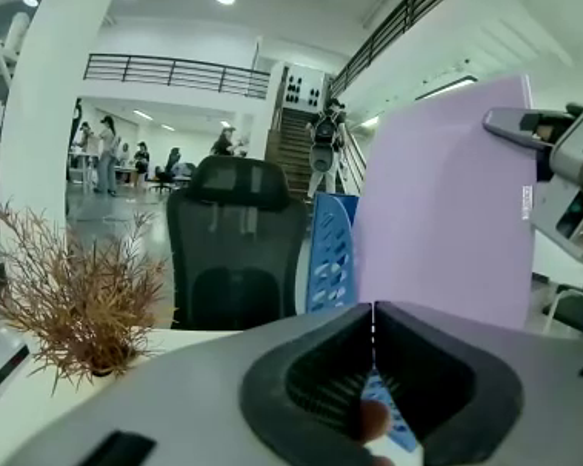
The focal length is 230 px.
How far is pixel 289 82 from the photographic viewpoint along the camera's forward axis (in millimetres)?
7122

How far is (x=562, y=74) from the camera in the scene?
3.057 ft

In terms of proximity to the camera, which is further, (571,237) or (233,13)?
(233,13)

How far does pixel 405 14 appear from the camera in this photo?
2.140 meters

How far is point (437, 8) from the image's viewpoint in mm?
1344

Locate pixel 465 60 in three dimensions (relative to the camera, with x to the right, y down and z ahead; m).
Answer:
(2.046, -2.152, 1.821)

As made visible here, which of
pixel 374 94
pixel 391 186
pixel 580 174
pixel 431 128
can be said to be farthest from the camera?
pixel 374 94

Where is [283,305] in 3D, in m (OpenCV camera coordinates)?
(-0.036, 0.281, 0.936)

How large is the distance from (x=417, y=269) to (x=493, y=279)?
0.282ft

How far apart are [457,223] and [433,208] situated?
0.036 metres

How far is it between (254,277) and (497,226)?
842 mm

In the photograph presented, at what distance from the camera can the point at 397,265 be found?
0.878ft

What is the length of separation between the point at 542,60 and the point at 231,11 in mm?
7360

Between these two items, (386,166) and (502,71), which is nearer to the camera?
(386,166)

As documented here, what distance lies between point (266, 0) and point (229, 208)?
7.073 metres

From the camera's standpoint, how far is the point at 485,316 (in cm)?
17.3

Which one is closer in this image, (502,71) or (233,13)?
(502,71)

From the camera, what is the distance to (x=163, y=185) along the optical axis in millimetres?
5841

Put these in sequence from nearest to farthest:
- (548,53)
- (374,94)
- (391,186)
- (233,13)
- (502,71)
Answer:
(391,186) < (548,53) < (502,71) < (374,94) < (233,13)

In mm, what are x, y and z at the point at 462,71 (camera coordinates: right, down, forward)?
(2189, -2182, 2055)

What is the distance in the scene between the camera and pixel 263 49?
6.380 meters

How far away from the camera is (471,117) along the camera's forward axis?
188mm

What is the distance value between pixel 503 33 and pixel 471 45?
42.8cm
